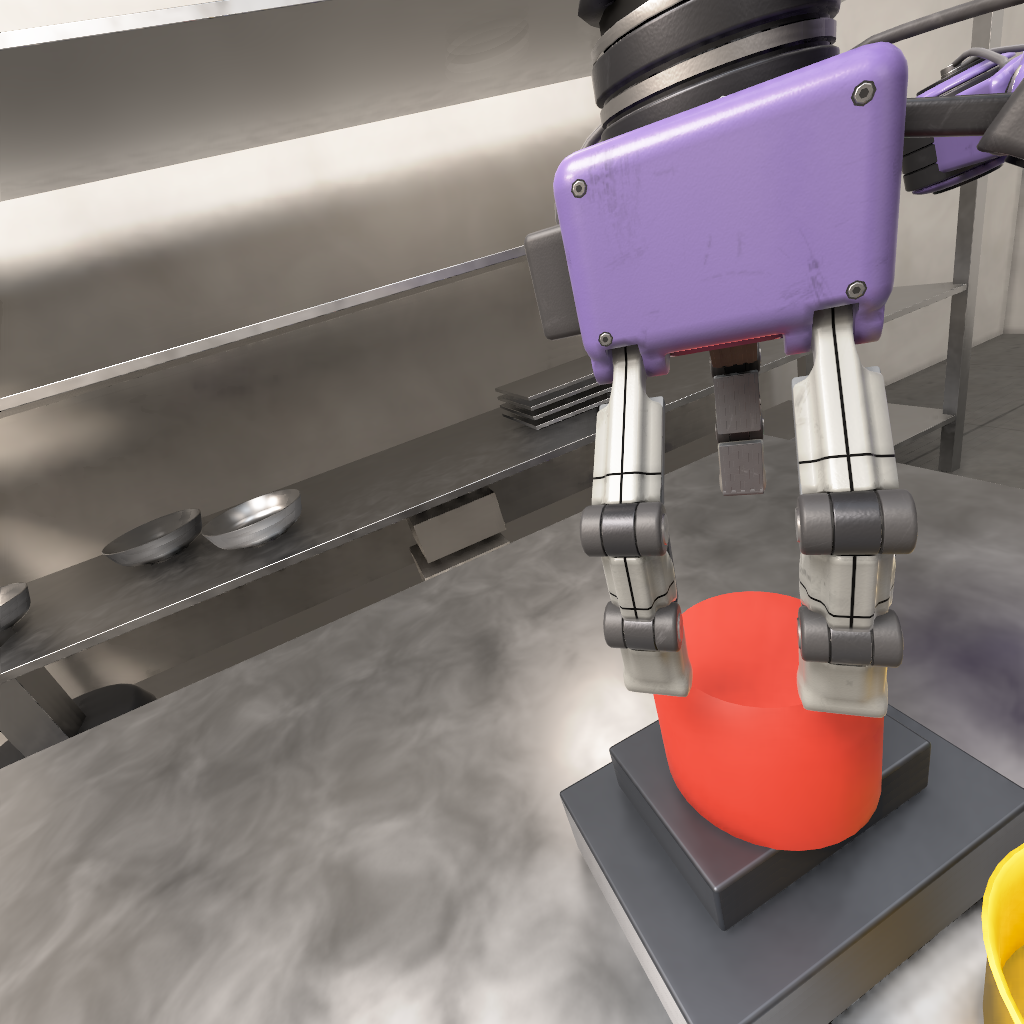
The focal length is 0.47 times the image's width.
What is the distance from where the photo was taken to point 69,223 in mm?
1546

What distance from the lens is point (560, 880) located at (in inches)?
11.50

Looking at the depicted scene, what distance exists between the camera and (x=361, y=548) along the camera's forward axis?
2.178 meters

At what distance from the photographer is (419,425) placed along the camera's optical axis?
6.919 ft

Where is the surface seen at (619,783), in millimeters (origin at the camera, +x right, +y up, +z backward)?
(58, -146, -275)

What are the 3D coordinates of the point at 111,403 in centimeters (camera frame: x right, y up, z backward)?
(-134.2, 36.3, -171.6)

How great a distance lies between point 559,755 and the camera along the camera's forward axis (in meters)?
0.366

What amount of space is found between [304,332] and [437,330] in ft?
1.612

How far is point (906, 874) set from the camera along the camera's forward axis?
0.211 metres

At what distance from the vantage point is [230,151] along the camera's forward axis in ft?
4.886

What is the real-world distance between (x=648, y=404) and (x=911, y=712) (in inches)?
12.42

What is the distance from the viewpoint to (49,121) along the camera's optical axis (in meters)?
1.057

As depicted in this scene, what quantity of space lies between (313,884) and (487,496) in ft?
4.422

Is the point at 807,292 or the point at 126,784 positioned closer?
the point at 807,292

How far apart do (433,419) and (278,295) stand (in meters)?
0.701

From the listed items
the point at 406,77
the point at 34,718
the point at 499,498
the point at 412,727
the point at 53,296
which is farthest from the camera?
the point at 499,498

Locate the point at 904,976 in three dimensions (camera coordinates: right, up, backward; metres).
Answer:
(0.169, -0.200, -0.221)

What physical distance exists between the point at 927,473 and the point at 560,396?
3.506ft

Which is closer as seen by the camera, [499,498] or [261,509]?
[261,509]

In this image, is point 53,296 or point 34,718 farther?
point 53,296

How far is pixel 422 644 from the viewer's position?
529 millimetres

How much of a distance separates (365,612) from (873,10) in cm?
338.8

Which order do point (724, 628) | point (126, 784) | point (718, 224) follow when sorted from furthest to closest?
point (126, 784), point (724, 628), point (718, 224)
